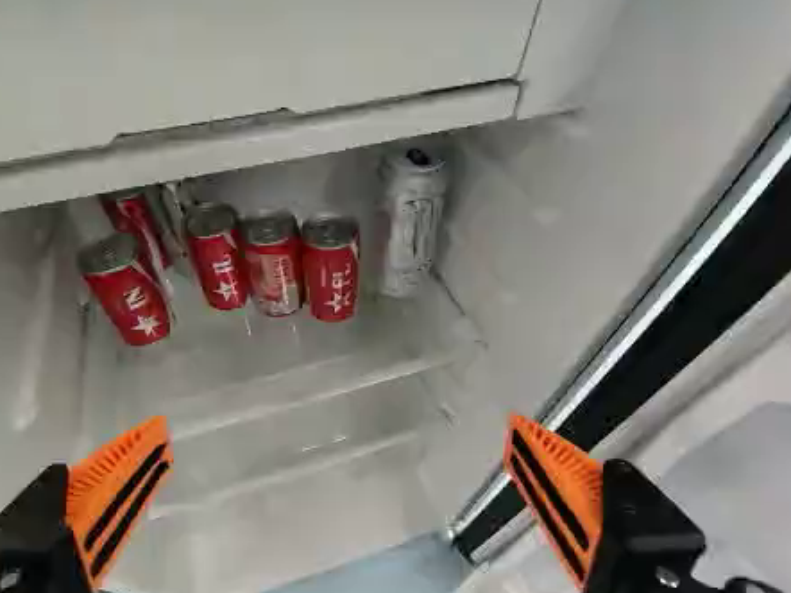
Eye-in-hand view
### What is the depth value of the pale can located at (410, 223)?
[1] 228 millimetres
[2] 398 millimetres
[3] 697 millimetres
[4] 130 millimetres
[2]

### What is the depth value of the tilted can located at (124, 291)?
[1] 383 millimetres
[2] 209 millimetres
[1]

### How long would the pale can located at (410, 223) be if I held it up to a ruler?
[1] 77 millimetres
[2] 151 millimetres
[2]

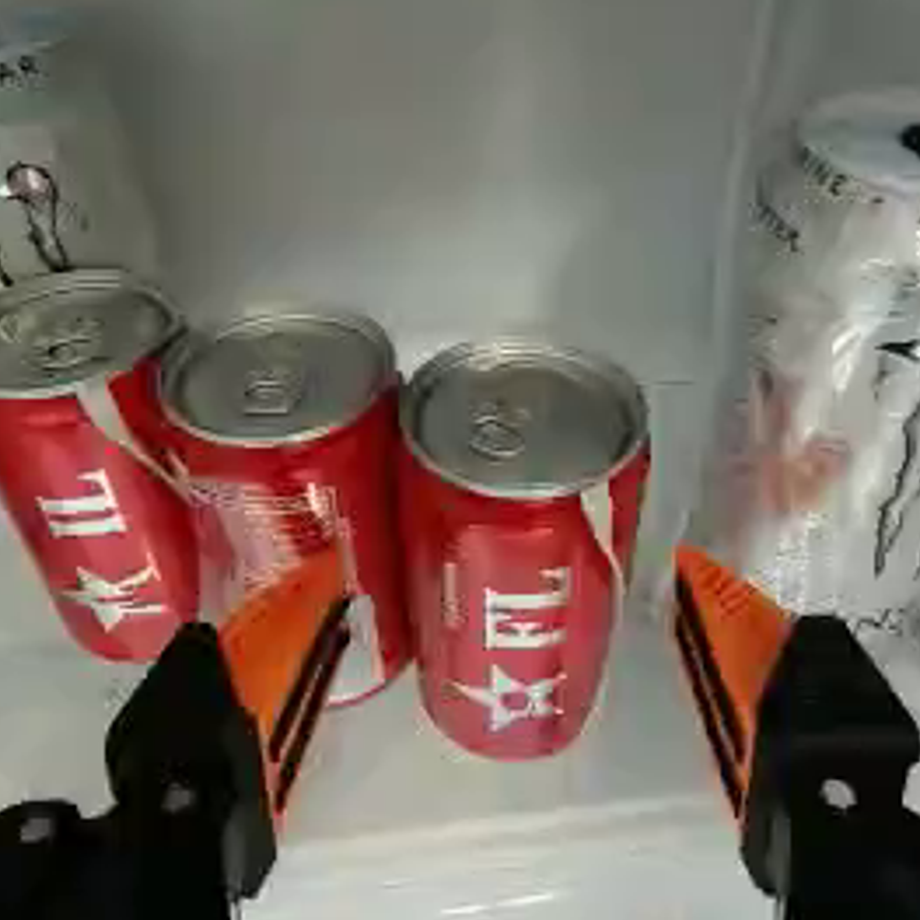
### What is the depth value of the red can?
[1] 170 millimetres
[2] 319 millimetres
[1]

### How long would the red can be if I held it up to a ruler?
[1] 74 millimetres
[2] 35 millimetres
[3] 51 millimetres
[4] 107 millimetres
[4]

